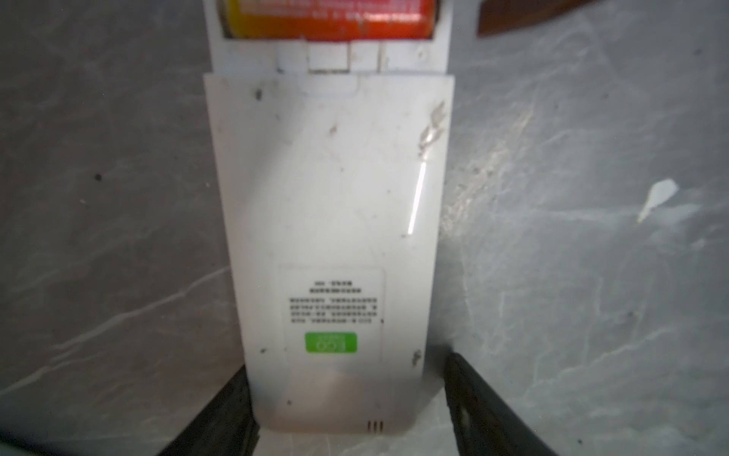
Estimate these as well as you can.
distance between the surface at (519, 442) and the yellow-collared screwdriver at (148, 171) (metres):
yellow-collared screwdriver not found
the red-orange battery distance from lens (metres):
0.057
